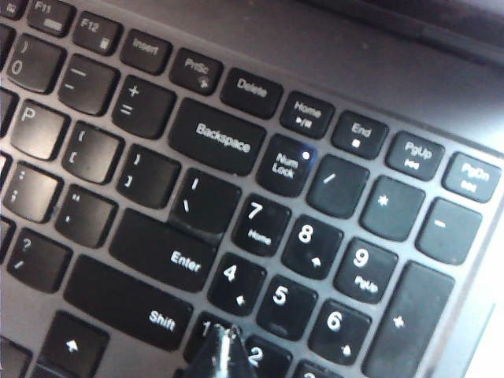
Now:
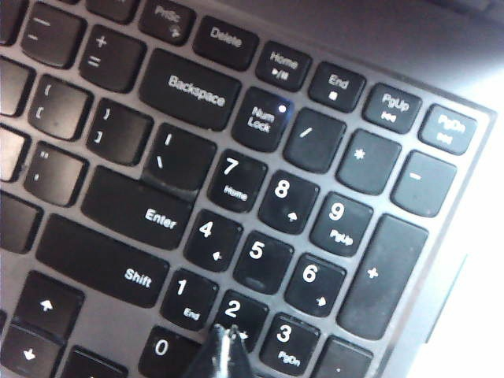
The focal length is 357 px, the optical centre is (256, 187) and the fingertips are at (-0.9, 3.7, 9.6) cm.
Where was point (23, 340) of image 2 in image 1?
out of view
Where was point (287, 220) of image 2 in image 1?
[311, 264]
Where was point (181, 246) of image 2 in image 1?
[205, 290]
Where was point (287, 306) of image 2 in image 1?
[311, 354]
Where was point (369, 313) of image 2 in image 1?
[395, 363]
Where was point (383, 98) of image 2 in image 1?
[405, 145]
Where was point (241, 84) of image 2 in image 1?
[266, 132]
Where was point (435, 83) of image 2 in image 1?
[459, 131]
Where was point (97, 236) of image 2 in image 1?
[123, 278]
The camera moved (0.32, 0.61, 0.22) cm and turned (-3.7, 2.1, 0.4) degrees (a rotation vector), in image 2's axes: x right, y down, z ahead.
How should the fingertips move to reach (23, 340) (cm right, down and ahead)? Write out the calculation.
Match in image 1: out of view, so can't triangulate
Depth by eye ≈ 11.1 cm
Right of the camera = (x - centre x) · depth / focal length = (23 - 256) · 11.1 / 357 = -7.2 cm
Down from the camera = (y - centre y) · depth / focal length = (340 - 187) · 11.1 / 357 = 4.8 cm
From the fingertips = (right, down, depth) - fingertips = (-7.2, 4.8, 11.1) - (-0.9, 3.7, 9.6) = (-6.3, 1.1, 1.5) cm
Between the fingers? no
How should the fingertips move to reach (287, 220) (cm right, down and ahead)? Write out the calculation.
Match in image 1: (311, 264)
Lens distortion: small
Corrected for the turn = (311, 264) rotated by (3.7, -2.1, -0.4) degrees = (298, 240)
Shift in y = 240 - 220 = 20 px
Pixels from centre = 240 - 187 = 53 px
Depth = (focal length · move down - pixels from centre · move ahead) / shift = (357 · 0.61 - 53 · 0.22) / 20 = (217.77 - 11.66) / 20 = 206.11 / 20 = 10.3 cm
Right of the camera = (x - centre x) · depth / focal length = (287 - 256) · 10.3 / 357 = 0.9 cm
Down from the camera = (y - centre y) · depth / focal length = (220 - 187) · 10.3 / 357 = 1.0 cm
From the fingertips = (right, down, depth) - fingertips = (0.9, 1.0, 10.3) - (-0.9, 3.7, 9.6) = (1.8, -2.7, 0.7) cm
Between the fingers? no
